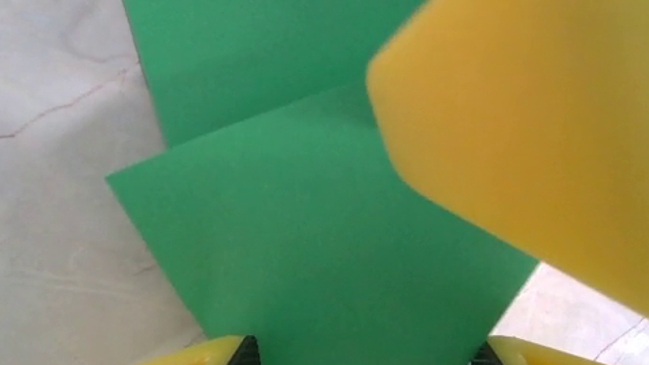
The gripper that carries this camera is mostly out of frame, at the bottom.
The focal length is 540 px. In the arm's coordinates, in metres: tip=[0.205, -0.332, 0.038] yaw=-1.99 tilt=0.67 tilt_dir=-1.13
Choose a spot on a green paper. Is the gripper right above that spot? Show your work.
Green paper: at (279, 220)
Spot straight below the gripper: (334, 343)
Error right in the picture ~ -0.011 m
Error up in the picture ~ 0.025 m
Picture right, in the arm's axes = (cos(yaw), sin(yaw)) = (cos(-1.99), sin(-1.99)) = (-0.407, -0.913)
Picture up, in the arm's axes = (-sin(yaw), cos(yaw)) = (0.913, -0.407)
Move = error right * picture right + error up * picture up = -0.011 * (-0.407, -0.913) + 0.025 * (0.913, -0.407) = (0.027, 0.000) m
Goal = tip + move = (0.205, -0.332) + (0.027, 0.000) = (0.232, -0.332) m
Distance to move = sqrt(0.027**2 + 0.000**2) = 0.027 m
Lined up (within 0.02 m)? 0.027 >= 0.02, so no
